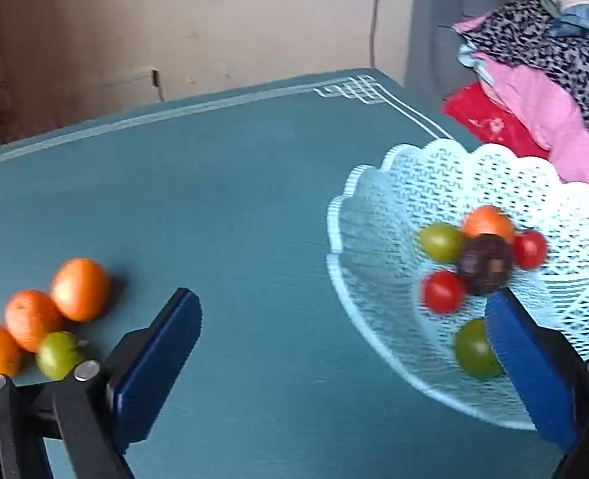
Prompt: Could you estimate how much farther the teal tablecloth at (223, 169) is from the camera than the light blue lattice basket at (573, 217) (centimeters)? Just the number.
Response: 10.2

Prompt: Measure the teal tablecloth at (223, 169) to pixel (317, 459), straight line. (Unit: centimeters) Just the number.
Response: 24.7

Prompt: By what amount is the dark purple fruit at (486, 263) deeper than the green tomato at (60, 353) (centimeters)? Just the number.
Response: 2.9

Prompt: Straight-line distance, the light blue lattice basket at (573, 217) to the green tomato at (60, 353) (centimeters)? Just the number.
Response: 35.4

